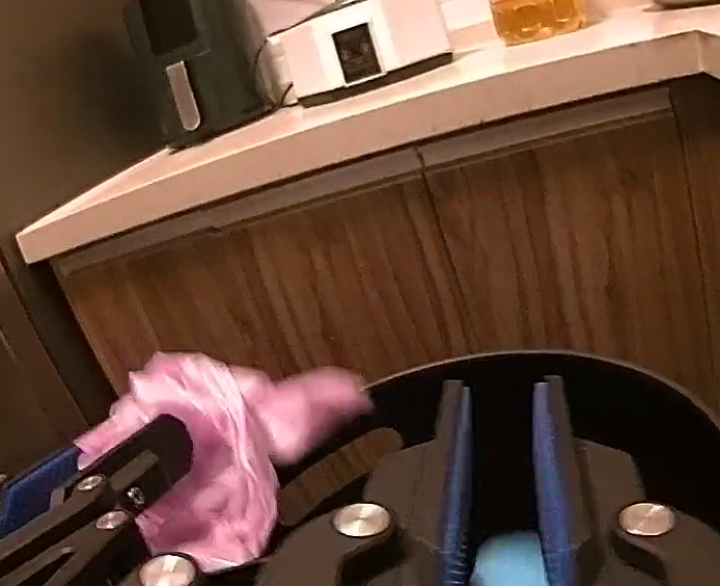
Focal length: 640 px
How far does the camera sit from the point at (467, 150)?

69.4cm from the camera.

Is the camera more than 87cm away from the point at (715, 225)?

No

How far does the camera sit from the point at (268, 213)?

The camera is 78.8cm from the point at (268, 213).

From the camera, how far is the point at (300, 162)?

The depth is 73.5cm.

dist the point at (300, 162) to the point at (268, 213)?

~8.8cm

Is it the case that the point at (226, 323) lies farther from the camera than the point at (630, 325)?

Yes

